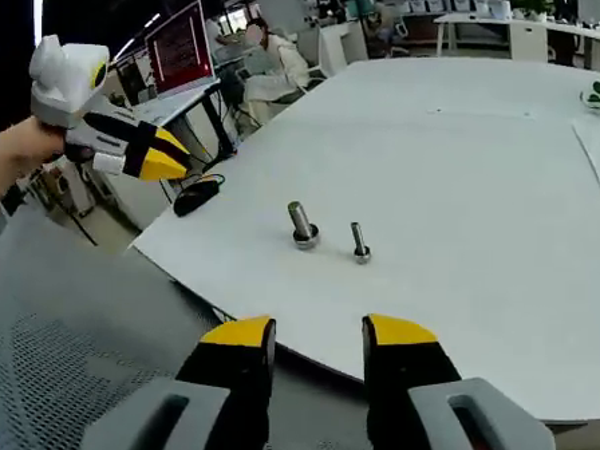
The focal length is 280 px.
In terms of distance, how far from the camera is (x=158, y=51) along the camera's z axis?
0.742 m

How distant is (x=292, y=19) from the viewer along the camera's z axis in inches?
184.72

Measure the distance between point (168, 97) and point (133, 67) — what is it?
4.762 meters

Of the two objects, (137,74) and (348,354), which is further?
(137,74)

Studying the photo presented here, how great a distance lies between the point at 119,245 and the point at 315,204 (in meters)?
2.528

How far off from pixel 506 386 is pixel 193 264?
0.453 m

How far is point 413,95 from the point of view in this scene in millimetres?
672

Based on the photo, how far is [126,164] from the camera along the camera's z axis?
0.740ft

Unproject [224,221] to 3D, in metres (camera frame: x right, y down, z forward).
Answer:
(-0.136, -0.005, 0.500)

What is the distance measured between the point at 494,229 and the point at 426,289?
0.127 m

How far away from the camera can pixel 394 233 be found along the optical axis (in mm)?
358

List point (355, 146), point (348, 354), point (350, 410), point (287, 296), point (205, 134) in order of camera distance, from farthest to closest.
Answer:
point (205, 134)
point (355, 146)
point (287, 296)
point (348, 354)
point (350, 410)

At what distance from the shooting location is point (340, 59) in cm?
343.6

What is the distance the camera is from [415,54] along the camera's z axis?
380.9 centimetres

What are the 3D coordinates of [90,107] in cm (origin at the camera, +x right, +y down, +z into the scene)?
(-21.6, -11.2, 21.2)

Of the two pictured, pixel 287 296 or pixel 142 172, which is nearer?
pixel 142 172

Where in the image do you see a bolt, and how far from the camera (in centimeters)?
(359, 243), 32.8 centimeters

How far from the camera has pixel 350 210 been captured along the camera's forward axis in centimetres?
41.8
